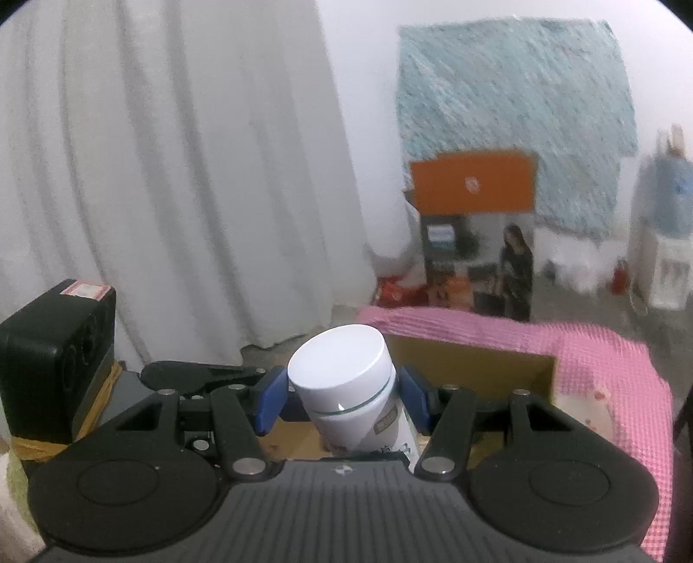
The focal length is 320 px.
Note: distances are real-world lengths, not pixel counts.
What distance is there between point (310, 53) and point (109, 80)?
0.85 metres

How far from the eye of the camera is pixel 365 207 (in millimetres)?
1416

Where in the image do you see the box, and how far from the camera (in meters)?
(477, 368), 0.348 meters

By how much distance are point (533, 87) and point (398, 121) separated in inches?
29.96

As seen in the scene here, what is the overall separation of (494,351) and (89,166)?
1150 mm

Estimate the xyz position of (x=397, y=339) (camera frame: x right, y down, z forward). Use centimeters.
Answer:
(6.3, 5.5, 39.5)

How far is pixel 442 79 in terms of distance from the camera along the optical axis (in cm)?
132.8

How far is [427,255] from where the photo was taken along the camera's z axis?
3.834 ft

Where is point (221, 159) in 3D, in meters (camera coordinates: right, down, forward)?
(-0.475, -0.515, 1.097)

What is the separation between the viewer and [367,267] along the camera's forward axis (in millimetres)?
1510

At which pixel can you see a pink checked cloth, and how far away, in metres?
[607,377], 0.339 metres

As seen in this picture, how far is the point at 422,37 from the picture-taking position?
4.117 feet

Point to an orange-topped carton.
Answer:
(474, 230)

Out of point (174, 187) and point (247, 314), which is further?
point (247, 314)

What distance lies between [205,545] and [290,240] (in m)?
1.38

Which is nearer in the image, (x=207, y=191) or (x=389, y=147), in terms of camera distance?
(x=207, y=191)

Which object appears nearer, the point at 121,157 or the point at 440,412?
the point at 440,412

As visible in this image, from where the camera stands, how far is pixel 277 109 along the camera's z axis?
1.24m

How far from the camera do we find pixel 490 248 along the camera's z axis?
1046mm

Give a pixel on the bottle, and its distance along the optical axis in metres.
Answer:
[342,377], 0.119 metres

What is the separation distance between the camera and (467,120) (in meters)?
1.38
